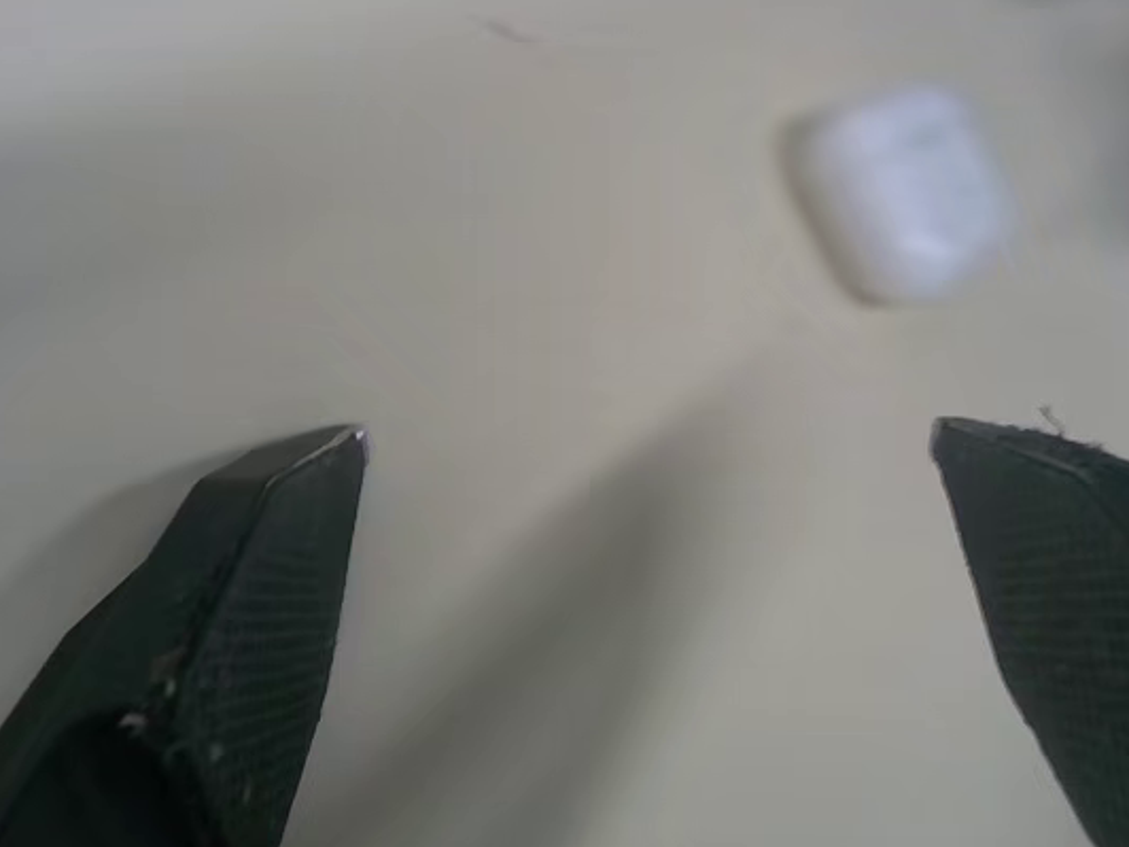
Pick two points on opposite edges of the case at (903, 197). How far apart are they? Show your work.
Real size: about 4.7 cm
Edge pixels: (858, 101), (950, 295)
Apparent size = sqrt((950 - 858)^2 + (295 - 101)^2) = 215 px
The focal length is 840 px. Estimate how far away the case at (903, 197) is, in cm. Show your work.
Depth = focal length * real size / apparent size = 840 * 4.7 / 215 = 18.4 cm
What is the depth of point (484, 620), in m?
0.116
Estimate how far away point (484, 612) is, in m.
0.117
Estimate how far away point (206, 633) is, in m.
0.061
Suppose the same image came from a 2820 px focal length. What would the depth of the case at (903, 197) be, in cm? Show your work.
Depth = focal length * real size / apparent size = 2820 * 4.7 / 215 = 61.6 cm
